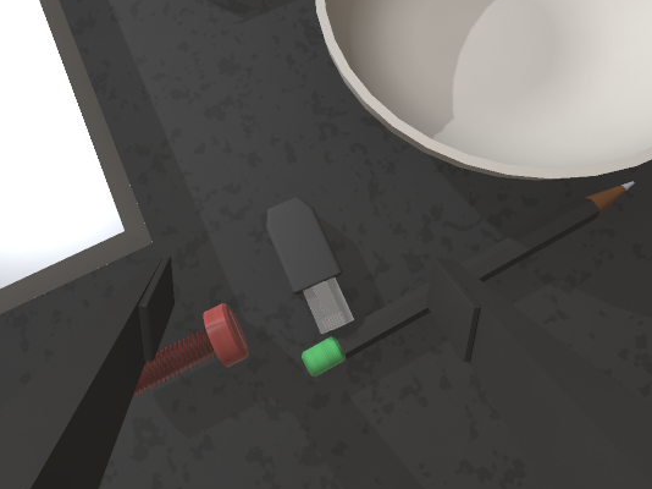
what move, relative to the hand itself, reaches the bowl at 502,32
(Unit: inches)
right: 3.2, up: 2.8, forward: 2.6
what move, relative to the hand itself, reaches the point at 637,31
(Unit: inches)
right: 4.8, up: 2.8, forward: 2.0
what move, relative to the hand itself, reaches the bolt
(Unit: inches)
left: 1.3, down: 1.0, forward: 0.1
